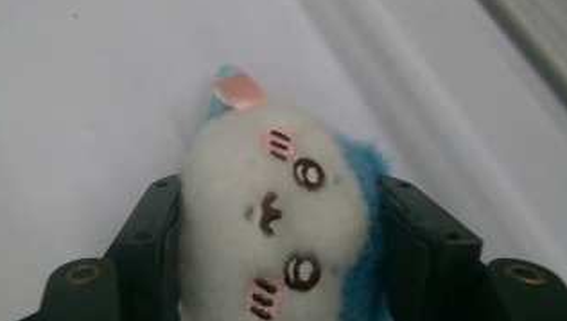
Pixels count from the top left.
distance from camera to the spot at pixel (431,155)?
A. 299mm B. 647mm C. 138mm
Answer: C. 138mm
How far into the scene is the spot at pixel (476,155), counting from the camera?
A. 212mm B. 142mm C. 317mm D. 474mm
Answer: B. 142mm
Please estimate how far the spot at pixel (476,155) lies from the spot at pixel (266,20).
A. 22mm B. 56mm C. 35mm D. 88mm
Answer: D. 88mm
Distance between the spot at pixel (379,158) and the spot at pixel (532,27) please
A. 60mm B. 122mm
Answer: B. 122mm
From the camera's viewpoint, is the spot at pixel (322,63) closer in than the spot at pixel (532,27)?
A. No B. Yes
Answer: B. Yes
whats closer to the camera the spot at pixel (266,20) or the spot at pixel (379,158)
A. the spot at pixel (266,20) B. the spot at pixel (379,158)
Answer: B. the spot at pixel (379,158)
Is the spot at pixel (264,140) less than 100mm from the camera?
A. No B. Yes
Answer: B. Yes
